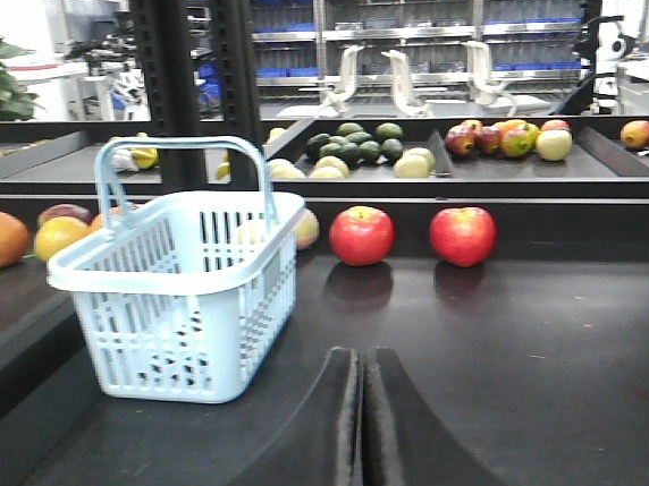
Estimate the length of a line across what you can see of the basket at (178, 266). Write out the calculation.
Physical span: about 26.4 cm
Edge pixels: (53, 256), (294, 276)
Span in pixels = sqrt((294 - 53)^2 + (276 - 256)^2) = 242 px
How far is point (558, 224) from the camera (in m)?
0.941
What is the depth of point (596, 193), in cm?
102.1
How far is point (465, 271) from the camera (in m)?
0.855
